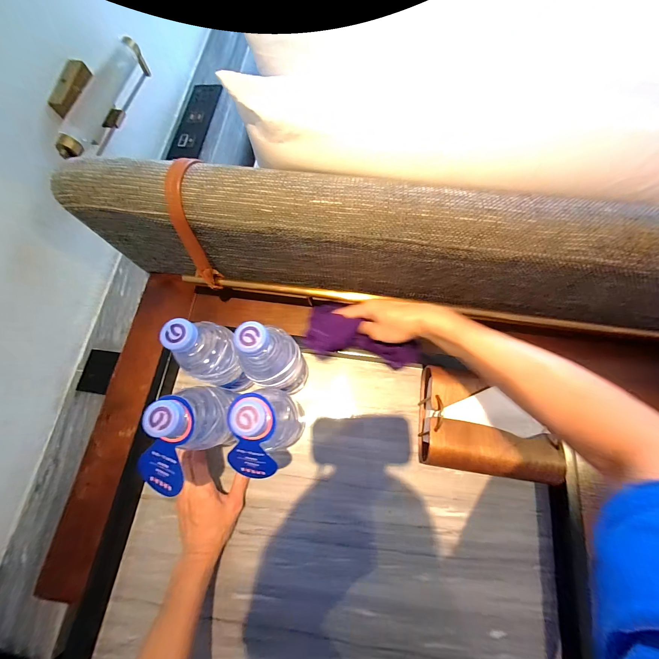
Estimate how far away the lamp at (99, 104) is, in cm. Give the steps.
Edges: (129, 37), (58, 153)
Real span ≈ 25.0 cm
Span in the image = √((129 - 58)² + (153 - 37)²) = 136 px
Focal length ≈ 290 px
Depth = focal length × real span / span in the image = 290 × 25.0 / 136 = 53.3 cm
